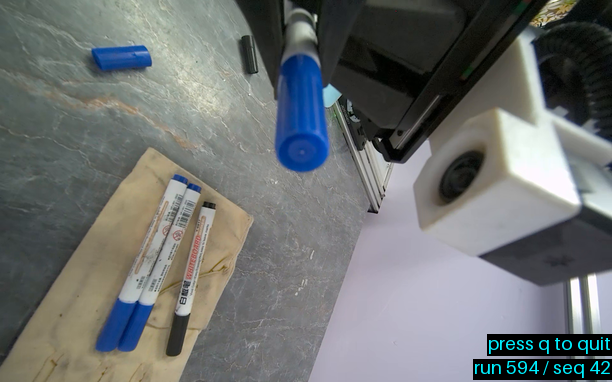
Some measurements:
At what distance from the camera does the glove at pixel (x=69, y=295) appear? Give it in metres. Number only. 0.149
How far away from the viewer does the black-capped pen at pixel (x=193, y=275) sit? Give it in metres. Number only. 0.207
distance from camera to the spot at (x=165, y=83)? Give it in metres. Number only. 0.192
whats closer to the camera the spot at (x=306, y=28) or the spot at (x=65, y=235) spot at (x=306, y=28)
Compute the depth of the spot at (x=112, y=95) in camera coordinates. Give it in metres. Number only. 0.165
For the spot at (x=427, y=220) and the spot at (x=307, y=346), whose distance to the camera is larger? spot at (x=307, y=346)
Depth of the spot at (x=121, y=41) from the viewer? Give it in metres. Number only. 0.166
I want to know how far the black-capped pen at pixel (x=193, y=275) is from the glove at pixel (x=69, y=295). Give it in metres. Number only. 0.082
